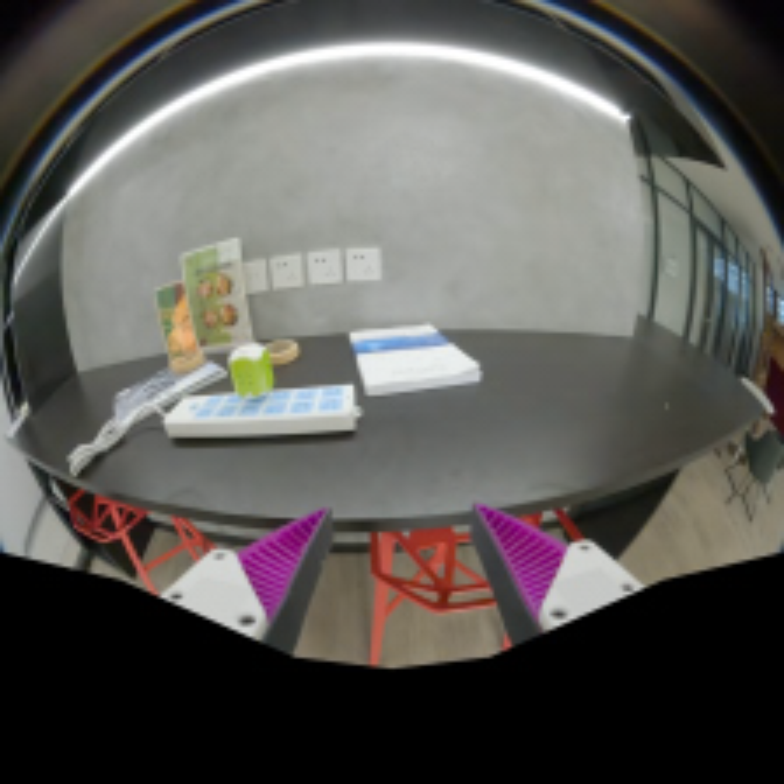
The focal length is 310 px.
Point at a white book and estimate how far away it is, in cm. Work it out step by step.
Pixel: (418, 358)
Edge pixels: (357, 364), (468, 354)
Span in pixels = √((468 − 357)² + (364 − 354)²) = 111 px
Real span ≈ 22.9 cm
Distance = focal length × real span / span in pixels = 310 × 22.9 / 111 = 64.0 cm
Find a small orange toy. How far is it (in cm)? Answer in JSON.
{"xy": [183, 337], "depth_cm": 61.0}
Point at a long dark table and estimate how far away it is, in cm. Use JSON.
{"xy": [526, 421], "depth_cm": 43.8}
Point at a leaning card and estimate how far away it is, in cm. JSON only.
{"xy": [215, 288], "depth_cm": 69.0}
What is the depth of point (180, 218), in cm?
61.8
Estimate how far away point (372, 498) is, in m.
0.324
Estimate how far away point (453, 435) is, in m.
0.421
